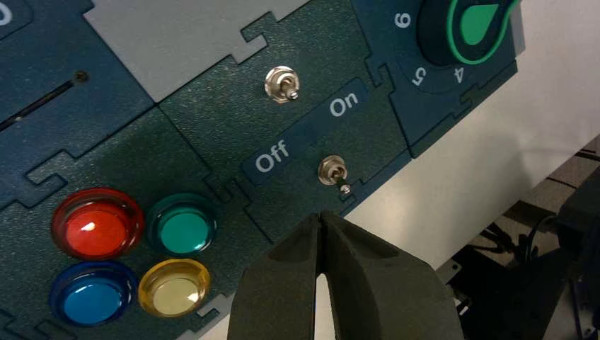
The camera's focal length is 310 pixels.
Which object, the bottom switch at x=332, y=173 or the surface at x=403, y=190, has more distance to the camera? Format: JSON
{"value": "surface at x=403, y=190"}
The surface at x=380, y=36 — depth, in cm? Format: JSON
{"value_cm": 15.6}
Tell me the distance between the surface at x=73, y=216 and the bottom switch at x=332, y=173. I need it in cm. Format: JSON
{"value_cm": 11.6}
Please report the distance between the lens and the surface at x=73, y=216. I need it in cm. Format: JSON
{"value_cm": 11.7}
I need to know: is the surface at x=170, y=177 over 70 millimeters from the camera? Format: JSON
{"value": true}
